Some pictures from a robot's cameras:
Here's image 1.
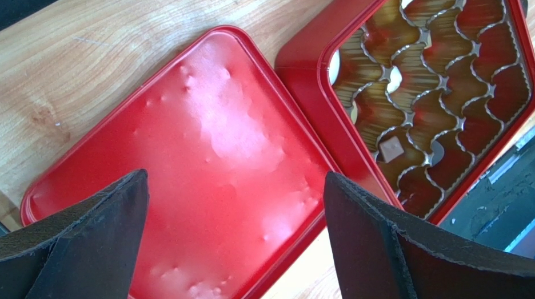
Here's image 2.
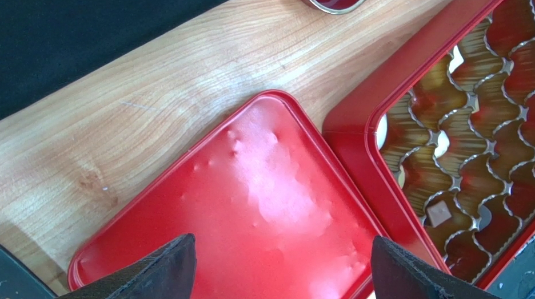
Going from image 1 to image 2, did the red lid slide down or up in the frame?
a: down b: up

a: down

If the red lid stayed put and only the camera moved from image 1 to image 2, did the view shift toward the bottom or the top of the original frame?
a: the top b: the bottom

a: the top

